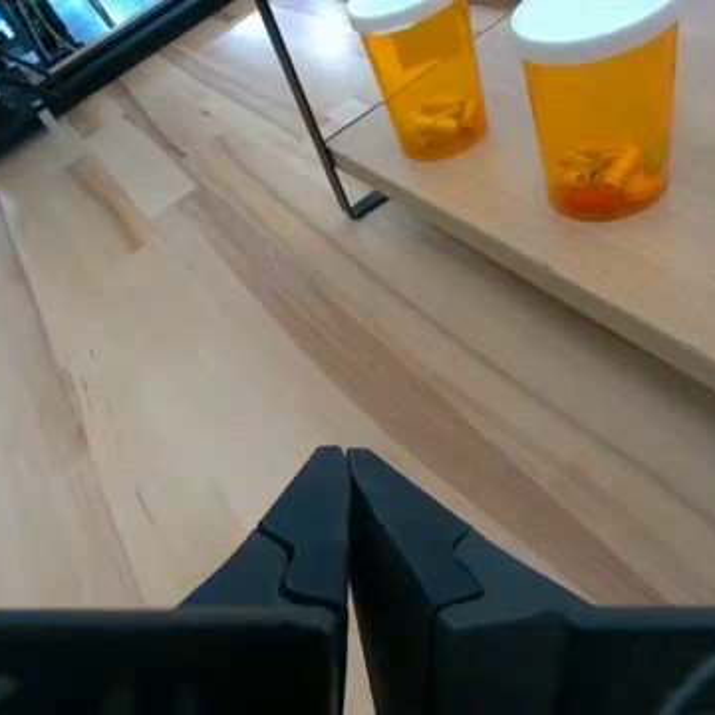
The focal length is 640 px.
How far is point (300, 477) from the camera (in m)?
0.091
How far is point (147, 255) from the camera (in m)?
0.412
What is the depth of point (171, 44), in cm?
68.7
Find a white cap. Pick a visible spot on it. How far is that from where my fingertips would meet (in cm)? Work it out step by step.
Where the fingertips would meet: pixel (352, 472), depth ~ 10.9 cm
White cap: pixel (569, 30), depth ~ 18.0 cm
Ahead = object depth - fingertip depth = 18.0 - 10.9 = 7.1 cm
Right of the fingertips ~ 6.8 cm
Down from the fingertips ~ -11.2 cm
Total distance = sqrt(ahead**2 + right**2 + down**2) = sqrt(7.1**2 + 6.8**2 + (-11.2)**2) = 14.9 cm
